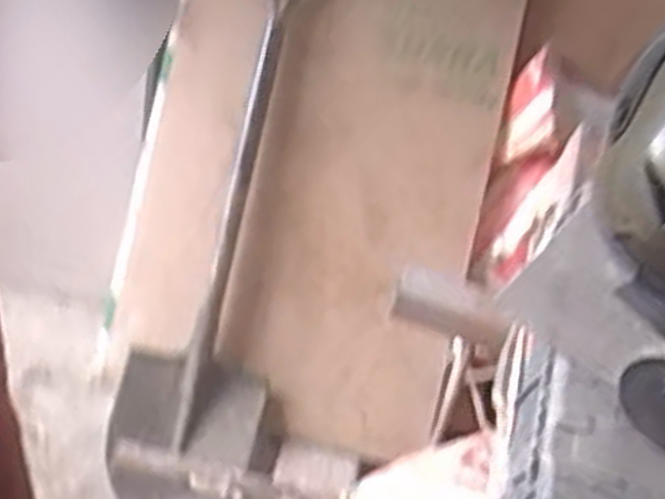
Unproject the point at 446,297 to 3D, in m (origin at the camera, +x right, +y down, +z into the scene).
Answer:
(0.140, 0.061, 1.303)

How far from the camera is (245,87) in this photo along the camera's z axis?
60.33 inches

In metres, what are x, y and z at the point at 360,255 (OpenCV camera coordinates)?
(0.040, 0.009, 1.548)

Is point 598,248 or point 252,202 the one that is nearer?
point 598,248

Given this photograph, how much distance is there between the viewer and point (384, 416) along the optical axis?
1526 mm

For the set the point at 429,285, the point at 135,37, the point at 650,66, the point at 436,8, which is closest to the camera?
the point at 650,66

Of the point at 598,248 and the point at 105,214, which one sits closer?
the point at 598,248

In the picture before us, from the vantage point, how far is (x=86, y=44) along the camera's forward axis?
5.522 feet

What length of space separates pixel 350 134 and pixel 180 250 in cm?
31.2

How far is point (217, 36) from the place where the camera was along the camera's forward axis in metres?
1.54

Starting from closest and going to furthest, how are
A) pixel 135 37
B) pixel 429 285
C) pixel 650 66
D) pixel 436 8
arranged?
pixel 650 66 → pixel 429 285 → pixel 436 8 → pixel 135 37

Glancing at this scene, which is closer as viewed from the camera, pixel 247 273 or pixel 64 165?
pixel 247 273

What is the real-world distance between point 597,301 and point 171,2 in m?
0.89

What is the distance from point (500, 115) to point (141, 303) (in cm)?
60.5

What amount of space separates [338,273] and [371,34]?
1.160ft

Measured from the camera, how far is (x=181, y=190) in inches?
61.48

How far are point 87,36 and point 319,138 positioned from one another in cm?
45.5

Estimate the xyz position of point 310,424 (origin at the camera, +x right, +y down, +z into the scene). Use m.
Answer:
(-0.035, 0.268, 1.574)

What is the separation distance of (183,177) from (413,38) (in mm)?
396

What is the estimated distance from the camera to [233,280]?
154.3 cm

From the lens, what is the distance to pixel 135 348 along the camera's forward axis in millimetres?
1576

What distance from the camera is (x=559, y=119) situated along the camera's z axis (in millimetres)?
1461

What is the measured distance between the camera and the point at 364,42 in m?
1.52
